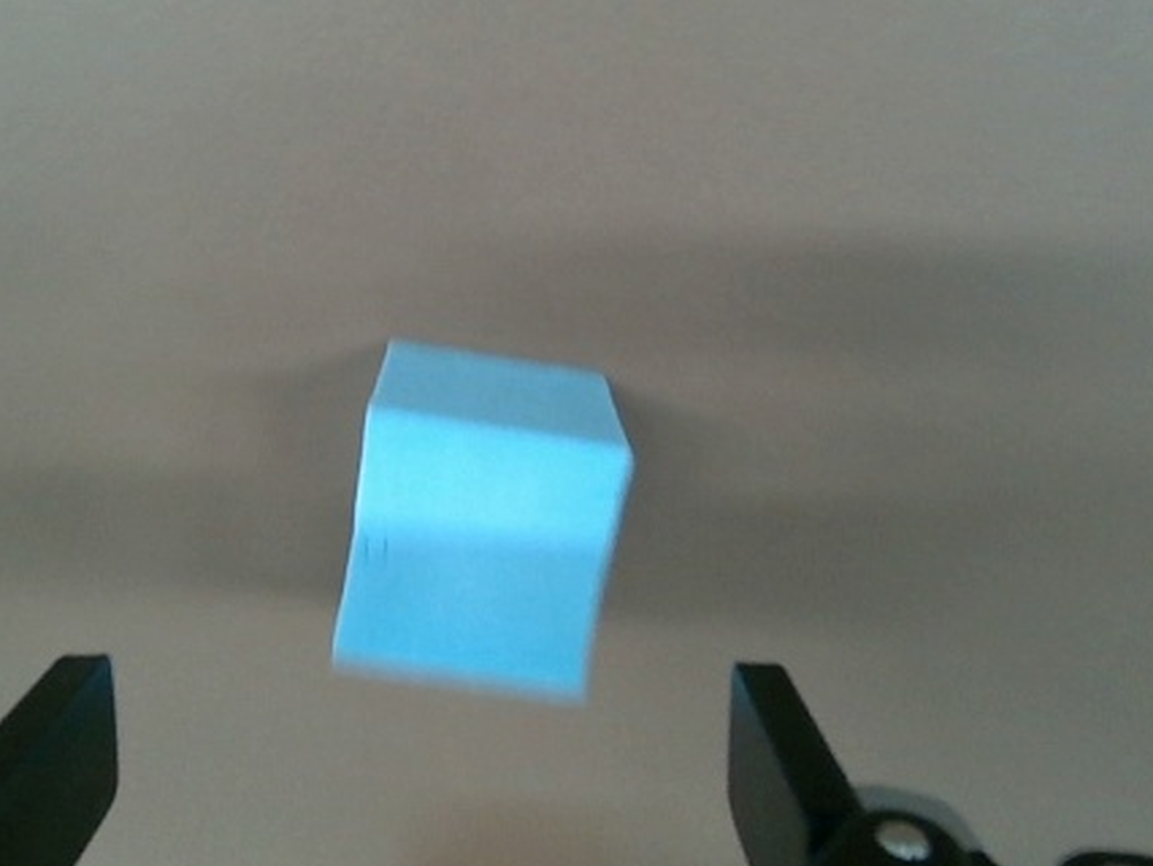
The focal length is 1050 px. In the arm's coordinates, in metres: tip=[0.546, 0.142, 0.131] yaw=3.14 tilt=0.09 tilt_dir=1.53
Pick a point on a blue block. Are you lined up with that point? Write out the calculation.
Blue block: pixel (499, 461)
Spot straight below the gripper: (451, 504)
Gap right in the picture ≈ 0.011 m
Gap up in the picture ≈ 0.009 m
Picture right, in the arm's axes = (cos(yaw), sin(yaw)) = (cos(3.14), sin(3.14)) = (-1.000, 0.002)
Picture up, in the arm's axes = (-sin(yaw), cos(yaw)) = (-0.002, -1.000)
Move = gap right · picture right + gap up · picture up = 0.011 · (-1.000, 0.002) + 0.009 · (-0.002, -1.000) = (-0.011, -0.009) m
Goal = tip + move = (0.546, 0.142) + (-0.011, -0.009) = (0.535, 0.133) m
Length of the move = √((-0.011)² + (-0.009)²) = 0.014 m
Lined up (within 0.02 m)? 0.014 < 0.02, so yes
